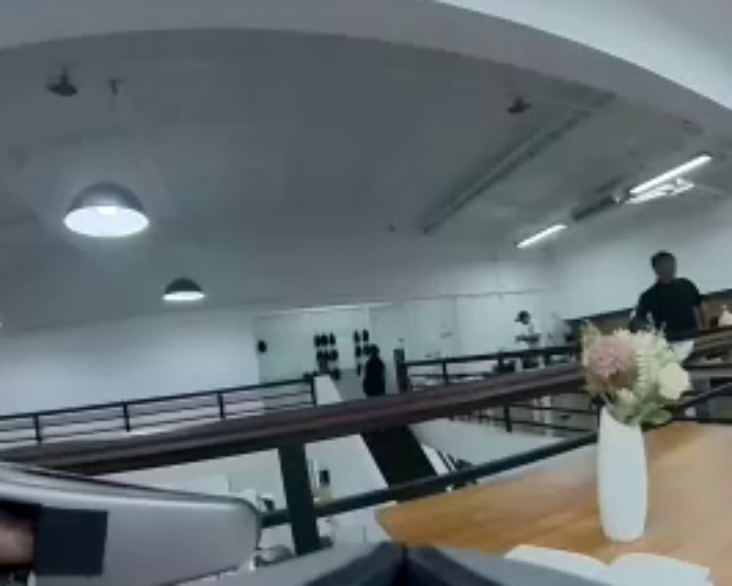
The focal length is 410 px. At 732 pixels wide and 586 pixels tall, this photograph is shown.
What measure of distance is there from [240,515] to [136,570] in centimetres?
3.6

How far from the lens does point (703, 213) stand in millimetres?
4653

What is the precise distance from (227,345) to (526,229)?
427.0 cm

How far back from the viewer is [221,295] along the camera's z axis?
16.224ft

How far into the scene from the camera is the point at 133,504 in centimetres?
10.2

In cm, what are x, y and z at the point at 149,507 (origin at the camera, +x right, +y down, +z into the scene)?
(-6.3, 6.0, 10.4)

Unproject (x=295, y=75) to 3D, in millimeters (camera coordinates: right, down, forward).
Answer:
(-551, -1676, 3066)

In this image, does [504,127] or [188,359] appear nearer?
[504,127]

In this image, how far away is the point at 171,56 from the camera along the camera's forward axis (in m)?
2.645

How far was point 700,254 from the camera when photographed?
4603mm

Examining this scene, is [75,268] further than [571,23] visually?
Yes

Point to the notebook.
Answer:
(628, 576)

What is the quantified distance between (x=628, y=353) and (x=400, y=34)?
1327mm

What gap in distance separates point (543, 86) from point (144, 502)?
162.71 inches

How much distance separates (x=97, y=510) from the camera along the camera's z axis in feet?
0.316

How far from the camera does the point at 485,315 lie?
5386mm

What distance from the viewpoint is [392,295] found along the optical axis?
5295mm

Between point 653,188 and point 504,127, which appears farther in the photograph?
point 653,188
